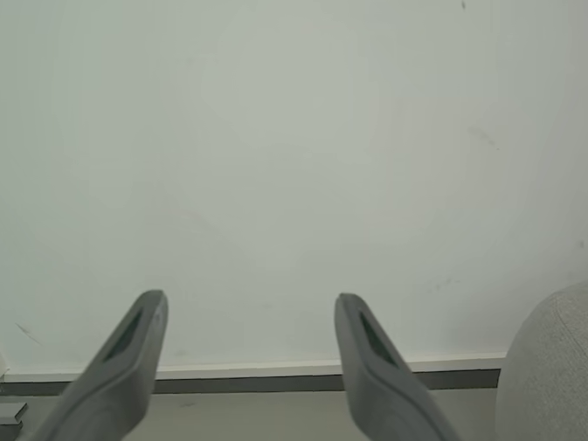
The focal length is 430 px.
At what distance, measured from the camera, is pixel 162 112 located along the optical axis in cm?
64.3

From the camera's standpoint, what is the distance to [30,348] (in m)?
0.857

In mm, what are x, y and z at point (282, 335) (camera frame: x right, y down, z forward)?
(-22, 208, 759)

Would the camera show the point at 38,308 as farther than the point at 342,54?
Yes

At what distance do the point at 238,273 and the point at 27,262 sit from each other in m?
0.418

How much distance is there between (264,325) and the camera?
755 mm

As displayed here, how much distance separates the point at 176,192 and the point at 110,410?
63.7 cm

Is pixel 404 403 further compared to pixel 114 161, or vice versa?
pixel 114 161

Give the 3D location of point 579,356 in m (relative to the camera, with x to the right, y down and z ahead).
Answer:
(0.230, 0.110, 0.349)

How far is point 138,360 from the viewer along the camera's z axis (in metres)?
0.081

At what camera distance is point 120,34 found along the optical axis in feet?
2.007

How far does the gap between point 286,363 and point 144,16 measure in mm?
601

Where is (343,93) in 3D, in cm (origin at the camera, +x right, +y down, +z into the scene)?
(6.4, -16.8, 60.5)

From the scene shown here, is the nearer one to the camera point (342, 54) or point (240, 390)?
point (342, 54)

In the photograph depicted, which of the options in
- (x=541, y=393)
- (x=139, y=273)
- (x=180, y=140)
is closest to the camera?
(x=541, y=393)

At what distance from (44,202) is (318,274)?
0.492 m

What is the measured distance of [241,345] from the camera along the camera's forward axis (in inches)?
30.63

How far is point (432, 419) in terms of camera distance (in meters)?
0.073

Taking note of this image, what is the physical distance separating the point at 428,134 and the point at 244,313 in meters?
0.412

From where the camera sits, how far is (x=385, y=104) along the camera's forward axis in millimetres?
603

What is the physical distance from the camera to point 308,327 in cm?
74.4

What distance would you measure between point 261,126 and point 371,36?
180 mm

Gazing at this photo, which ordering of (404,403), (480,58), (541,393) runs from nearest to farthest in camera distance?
1. (404,403)
2. (541,393)
3. (480,58)
